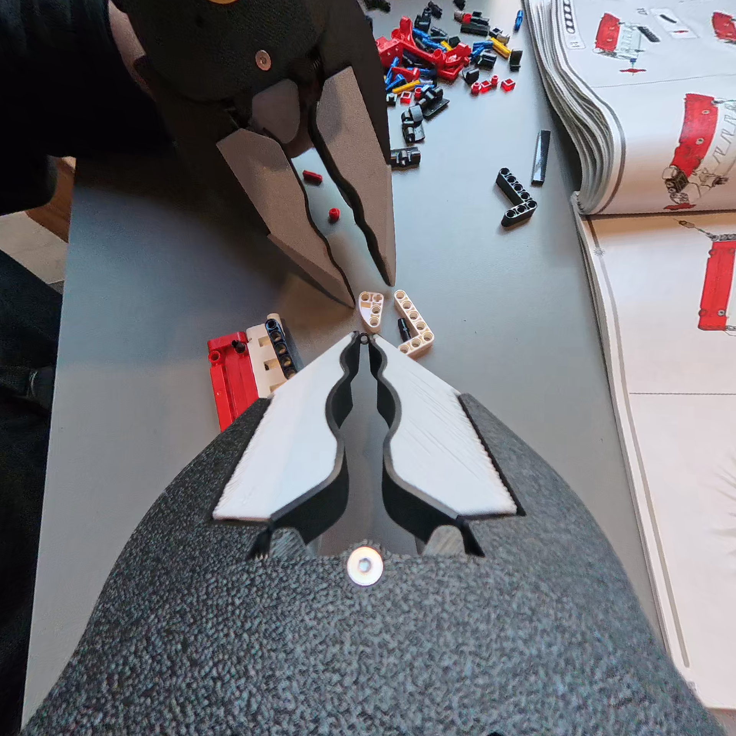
[INFO] depth to the spot at pixel [1, 368] (centimetres): 17.7
[INFO] measured distance the spot at pixel [395, 444] to the dark sleeve seen at [51, 79] (centimetres): 33.0
[INFO] camera-to-dark sleeve seen at [51, 79] distance (centimetres): 20.6
[INFO] the spot at pixel [321, 392] observed depth (centimetres): 9.8
[INFO] the spot at pixel [586, 351] depth value (centimetres): 17.9
[INFO] the spot at pixel [122, 119] camera depth (centimetres): 23.2
[INFO] larger camera distance the spot at pixel [260, 633] or the spot at pixel [728, 472]: spot at pixel [728, 472]
[INFO] distance from camera to the spot at pixel [395, 444] (centimetres): 8.0
